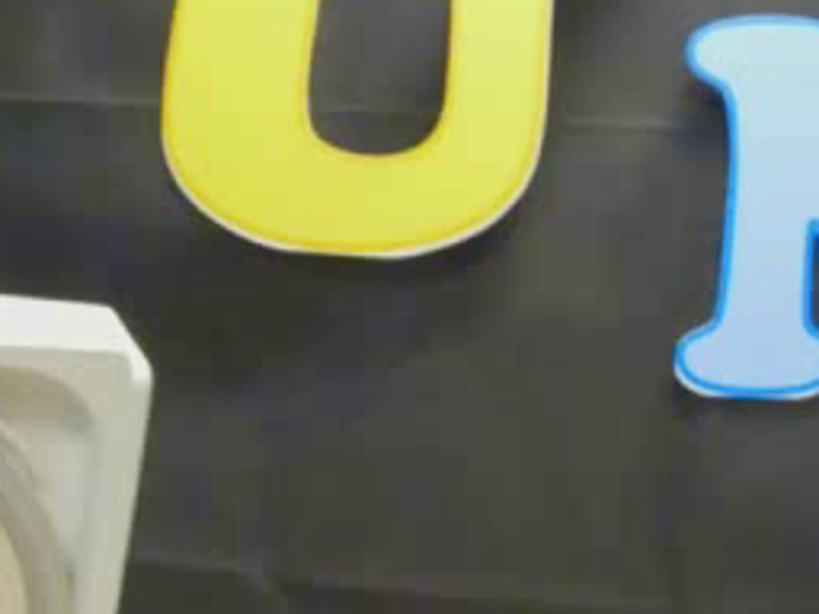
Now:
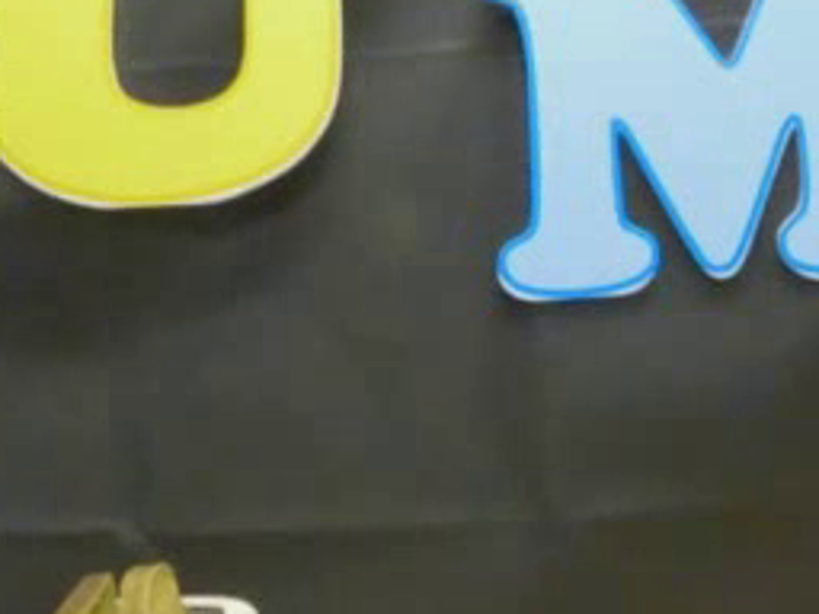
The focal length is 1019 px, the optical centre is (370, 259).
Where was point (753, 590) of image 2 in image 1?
out of view
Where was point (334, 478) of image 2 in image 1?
[480, 548]
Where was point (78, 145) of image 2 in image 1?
[263, 183]
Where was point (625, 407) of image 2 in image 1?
[782, 509]
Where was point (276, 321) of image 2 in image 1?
[447, 386]
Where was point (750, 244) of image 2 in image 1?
out of view
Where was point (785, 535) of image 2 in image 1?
out of view
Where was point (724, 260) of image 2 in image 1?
out of view
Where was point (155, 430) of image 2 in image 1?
[306, 480]
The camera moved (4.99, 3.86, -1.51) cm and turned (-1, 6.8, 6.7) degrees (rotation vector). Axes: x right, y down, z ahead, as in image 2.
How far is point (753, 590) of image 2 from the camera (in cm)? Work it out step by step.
Match in image 1: out of view, so can't triangulate
Estimated depth ≈ 76.6 cm
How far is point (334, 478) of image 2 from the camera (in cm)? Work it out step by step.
Match in image 1: (480, 548)
Lens distortion: too large to triangulate
Estimated depth ≈ 76.6 cm
